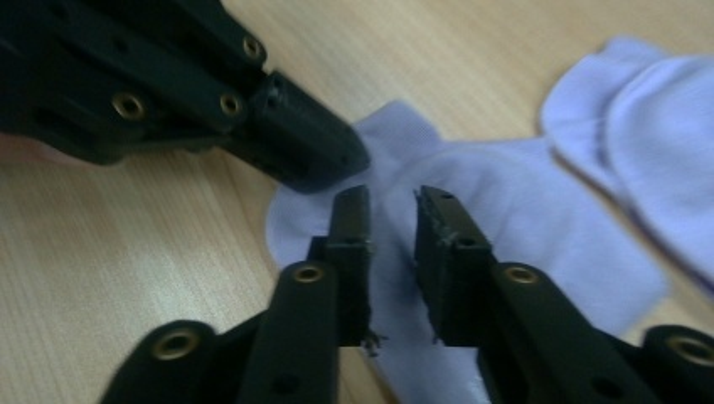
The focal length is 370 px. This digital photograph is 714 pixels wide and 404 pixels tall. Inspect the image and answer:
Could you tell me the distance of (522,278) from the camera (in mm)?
66

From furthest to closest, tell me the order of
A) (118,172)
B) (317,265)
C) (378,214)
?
(118,172), (378,214), (317,265)

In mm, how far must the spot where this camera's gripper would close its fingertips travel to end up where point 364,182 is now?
14

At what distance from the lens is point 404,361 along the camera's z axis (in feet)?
0.32

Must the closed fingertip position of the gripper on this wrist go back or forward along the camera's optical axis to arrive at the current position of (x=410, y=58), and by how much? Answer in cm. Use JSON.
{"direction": "forward", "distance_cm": 4.1}

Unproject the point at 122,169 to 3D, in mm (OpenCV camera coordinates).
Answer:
(-86, -12, 133)

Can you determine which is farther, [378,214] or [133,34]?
[378,214]

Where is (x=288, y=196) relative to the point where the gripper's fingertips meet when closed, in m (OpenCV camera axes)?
(-0.032, -0.008, 0.012)

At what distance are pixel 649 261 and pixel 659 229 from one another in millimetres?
12

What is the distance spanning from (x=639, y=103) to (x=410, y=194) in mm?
92

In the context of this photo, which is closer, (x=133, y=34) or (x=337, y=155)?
(x=133, y=34)

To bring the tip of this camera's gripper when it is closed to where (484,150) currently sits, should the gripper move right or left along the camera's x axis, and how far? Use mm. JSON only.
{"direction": "right", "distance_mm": 31}

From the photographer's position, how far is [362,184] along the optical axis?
0.368 ft

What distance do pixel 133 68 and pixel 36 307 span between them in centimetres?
9.5

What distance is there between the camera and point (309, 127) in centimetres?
9.9

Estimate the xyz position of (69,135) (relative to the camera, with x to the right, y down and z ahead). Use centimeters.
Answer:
(-5.5, -1.3, 7.0)

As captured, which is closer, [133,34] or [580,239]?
[133,34]

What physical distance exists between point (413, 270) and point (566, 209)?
0.06 m

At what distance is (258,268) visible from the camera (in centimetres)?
12.1

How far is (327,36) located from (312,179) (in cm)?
7.9

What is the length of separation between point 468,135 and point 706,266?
0.272ft

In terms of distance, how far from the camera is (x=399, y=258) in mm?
99

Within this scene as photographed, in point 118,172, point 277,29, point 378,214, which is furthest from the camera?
point 277,29

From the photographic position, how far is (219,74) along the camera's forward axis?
0.10m

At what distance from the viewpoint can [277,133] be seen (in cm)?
9.6

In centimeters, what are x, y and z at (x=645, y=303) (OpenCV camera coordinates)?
(7.8, 2.8, 9.8)

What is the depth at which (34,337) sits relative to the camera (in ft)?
0.37
